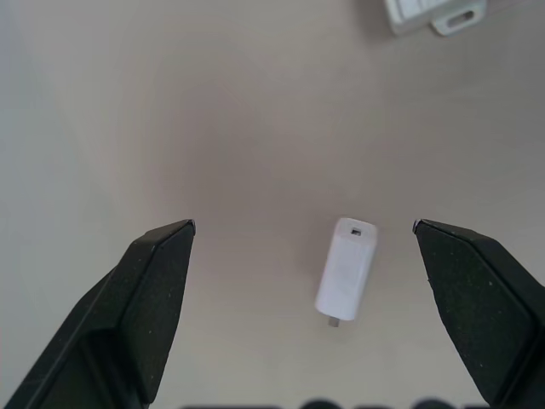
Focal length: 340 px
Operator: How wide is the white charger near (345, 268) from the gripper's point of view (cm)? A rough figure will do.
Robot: Roughly 2 cm.
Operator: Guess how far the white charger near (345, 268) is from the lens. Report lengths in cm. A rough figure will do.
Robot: 17 cm.
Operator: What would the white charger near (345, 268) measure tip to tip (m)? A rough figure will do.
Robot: Approximately 0.05 m.
